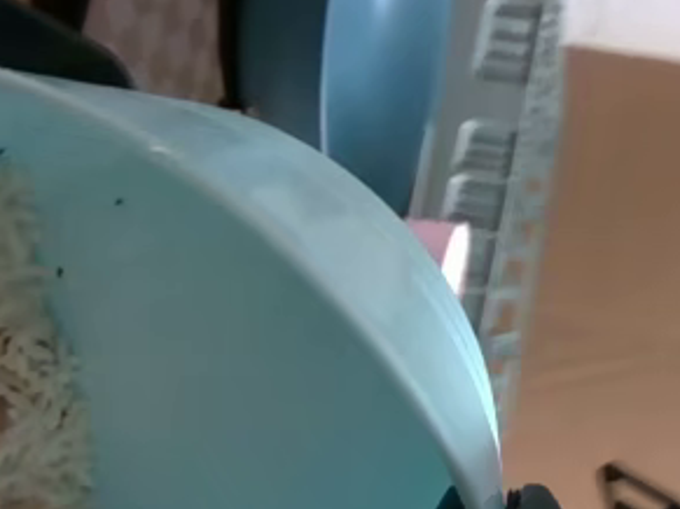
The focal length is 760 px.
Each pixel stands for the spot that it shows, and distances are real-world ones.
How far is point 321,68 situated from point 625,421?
0.927m

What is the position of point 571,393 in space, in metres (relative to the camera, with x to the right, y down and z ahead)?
(0.340, 0.205, 1.077)

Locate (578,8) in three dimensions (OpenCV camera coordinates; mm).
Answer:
(319, -332, 977)

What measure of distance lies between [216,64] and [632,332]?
901mm

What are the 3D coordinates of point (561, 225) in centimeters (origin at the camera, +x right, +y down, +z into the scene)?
(33.4, -4.4, 110.4)

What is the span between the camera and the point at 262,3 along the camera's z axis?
29.3cm

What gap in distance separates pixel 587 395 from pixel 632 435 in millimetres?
85

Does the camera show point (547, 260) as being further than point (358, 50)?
Yes

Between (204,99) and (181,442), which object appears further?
(204,99)

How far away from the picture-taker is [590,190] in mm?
1094

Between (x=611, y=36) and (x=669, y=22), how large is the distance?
102mm

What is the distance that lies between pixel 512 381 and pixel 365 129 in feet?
2.394

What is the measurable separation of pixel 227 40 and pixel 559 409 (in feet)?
2.956

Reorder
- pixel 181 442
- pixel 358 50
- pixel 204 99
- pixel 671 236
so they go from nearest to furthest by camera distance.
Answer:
pixel 181 442 < pixel 204 99 < pixel 358 50 < pixel 671 236

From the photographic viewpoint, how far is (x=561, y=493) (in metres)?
1.065

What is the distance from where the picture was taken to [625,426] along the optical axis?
3.439 feet

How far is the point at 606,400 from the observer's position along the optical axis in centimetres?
106.0

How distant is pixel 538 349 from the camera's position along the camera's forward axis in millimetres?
1099

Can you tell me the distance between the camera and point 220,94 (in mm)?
322

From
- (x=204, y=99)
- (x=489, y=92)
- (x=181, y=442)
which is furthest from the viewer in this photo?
(x=489, y=92)

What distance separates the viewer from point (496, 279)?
0.534 meters

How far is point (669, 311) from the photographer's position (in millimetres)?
1042

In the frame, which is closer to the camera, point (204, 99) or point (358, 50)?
point (204, 99)
